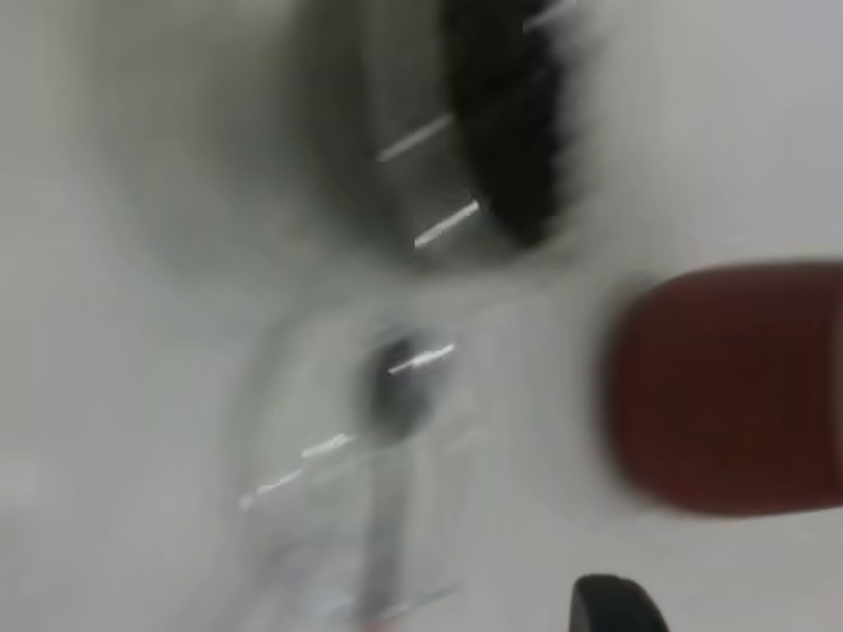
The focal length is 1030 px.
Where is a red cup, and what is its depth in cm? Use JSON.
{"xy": [729, 374], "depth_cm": 34.7}
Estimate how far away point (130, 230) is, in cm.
23.7
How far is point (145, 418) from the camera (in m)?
0.24
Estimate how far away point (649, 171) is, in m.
0.42
